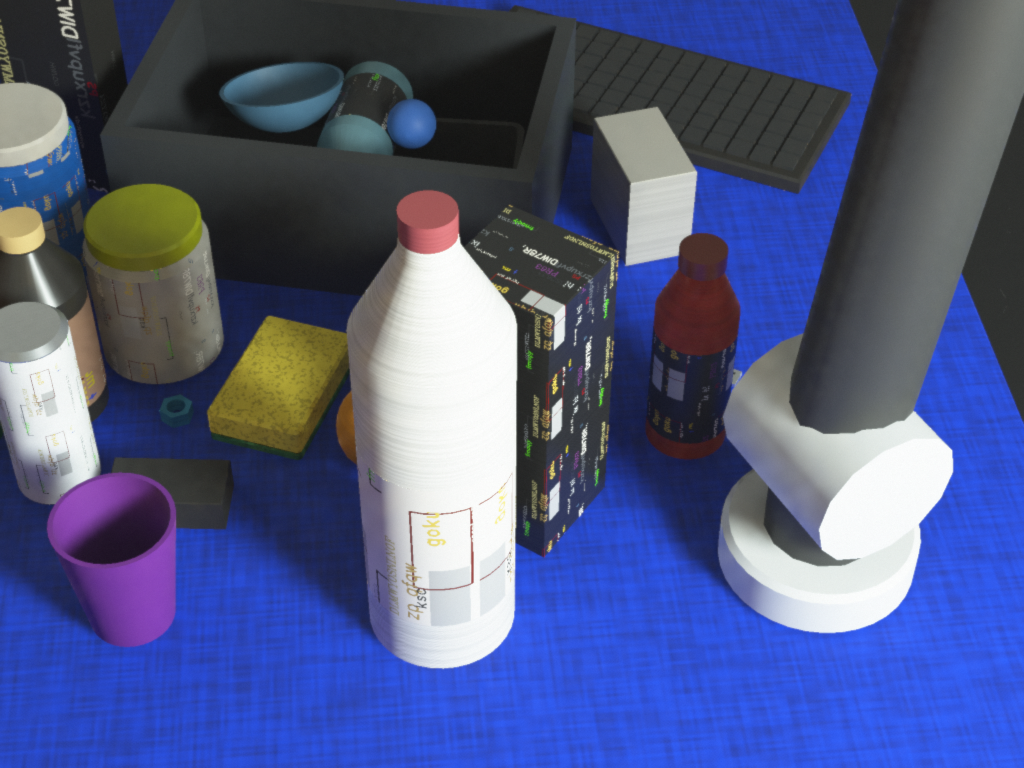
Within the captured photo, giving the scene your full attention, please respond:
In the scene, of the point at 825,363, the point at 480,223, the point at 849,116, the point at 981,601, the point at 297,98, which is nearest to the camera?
the point at 825,363

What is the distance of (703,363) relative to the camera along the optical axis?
1132mm

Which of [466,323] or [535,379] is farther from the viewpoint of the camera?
[535,379]

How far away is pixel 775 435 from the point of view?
3.394 feet

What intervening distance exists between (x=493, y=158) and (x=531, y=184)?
197 millimetres

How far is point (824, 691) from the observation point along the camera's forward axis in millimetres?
1061

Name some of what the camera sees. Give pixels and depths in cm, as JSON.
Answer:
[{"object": "nut", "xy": [178, 416], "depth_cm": 120.5}, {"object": "ball", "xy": [411, 123], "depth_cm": 128.2}]

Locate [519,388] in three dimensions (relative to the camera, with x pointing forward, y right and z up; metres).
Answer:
(1.043, 0.004, -0.003)

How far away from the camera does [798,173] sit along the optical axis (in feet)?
4.553

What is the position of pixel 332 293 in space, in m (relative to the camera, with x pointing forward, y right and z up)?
(1.308, -0.129, 0.065)

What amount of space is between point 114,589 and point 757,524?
38.4 cm

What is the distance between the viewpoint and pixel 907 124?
34.78 inches

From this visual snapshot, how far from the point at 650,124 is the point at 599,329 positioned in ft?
1.039

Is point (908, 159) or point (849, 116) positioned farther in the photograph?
point (849, 116)

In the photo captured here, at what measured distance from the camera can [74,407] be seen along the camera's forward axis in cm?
111.5

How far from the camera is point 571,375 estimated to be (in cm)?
104.9

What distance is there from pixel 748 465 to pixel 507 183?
9.68 inches

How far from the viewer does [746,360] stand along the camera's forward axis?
1.260 metres
